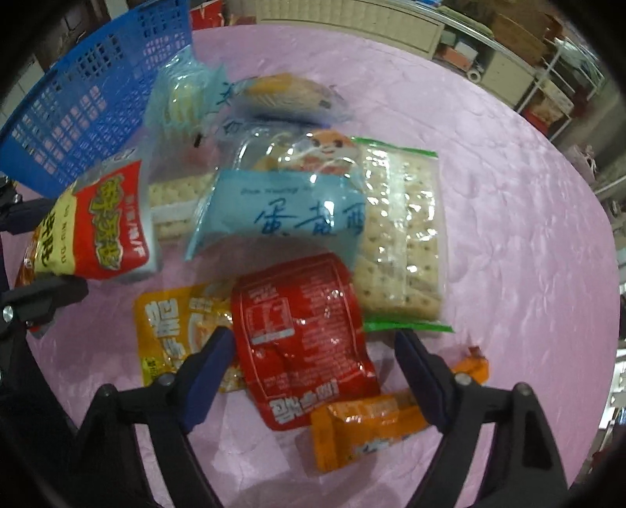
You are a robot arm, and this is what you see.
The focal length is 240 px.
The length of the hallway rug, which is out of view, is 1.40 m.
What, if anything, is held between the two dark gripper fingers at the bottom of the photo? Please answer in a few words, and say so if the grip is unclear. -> Possibly a red packet; grip unclear
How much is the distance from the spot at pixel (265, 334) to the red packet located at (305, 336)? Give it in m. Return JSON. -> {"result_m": 0.019}
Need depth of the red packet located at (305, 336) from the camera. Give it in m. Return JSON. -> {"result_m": 0.108}
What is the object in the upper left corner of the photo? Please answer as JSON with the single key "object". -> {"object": "blue plastic basket"}
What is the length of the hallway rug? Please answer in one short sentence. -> The length of the hallway rug is 1.40 m.
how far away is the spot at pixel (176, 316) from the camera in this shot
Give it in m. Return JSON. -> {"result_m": 0.123}
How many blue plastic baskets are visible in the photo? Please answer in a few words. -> One basket
